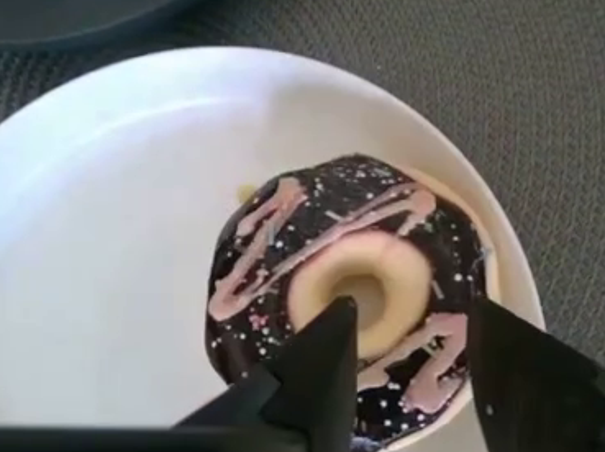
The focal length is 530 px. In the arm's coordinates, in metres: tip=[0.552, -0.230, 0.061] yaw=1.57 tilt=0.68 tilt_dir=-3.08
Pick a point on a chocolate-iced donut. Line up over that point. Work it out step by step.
Chocolate-iced donut: pixel (345, 220)
Where the gripper would land: (408, 353)
Error right in the image ≈ -0.016 m
Error up in the image ≈ 0.036 m
Image right, in the arm's axes = (cos(yaw), sin(yaw)) = (cos(1.57), sin(1.57)) = (0.001, 1.000)
Image up, in the arm's axes = (-sin(yaw), cos(yaw)) = (-1.000, 0.001)
Move = error right × image right + error up × image up = -0.016 × (0.001, 1.000) + 0.036 × (-1.000, 0.001) = (-0.036, -0.016) m
Goal = tip + move = (0.552, -0.230) + (-0.036, -0.016) = (0.516, -0.246) m
Length of the move = √((-0.036)² + (-0.016)²) = 0.039 m
Lined up to begin with (within 0.02 m)? 0.039 ≥ 0.02, so no
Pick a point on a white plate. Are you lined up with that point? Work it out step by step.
White plate: pixel (31, 326)
Where the gripper would land: (408, 353)
Error right in the image ≈ -0.117 m
Error up in the image ≈ 0.012 m
Image right, in the arm's axes = (cos(yaw), sin(yaw)) = (cos(1.57), sin(1.57)) = (0.001, 1.000)
Image up, in the arm's axes = (-sin(yaw), cos(yaw)) = (-1.000, 0.001)
Move = error right × image right + error up × image up = -0.117 × (0.001, 1.000) + 0.012 × (-1.000, 0.001) = (-0.012, -0.117) m
Goal = tip + move = (0.552, -0.230) + (-0.012, -0.117) = (0.540, -0.347) m
Length of the move = √((-0.012)² + (-0.117)²) = 0.118 m
Lined up (within 0.02 m)? 0.118 ≥ 0.02, so no
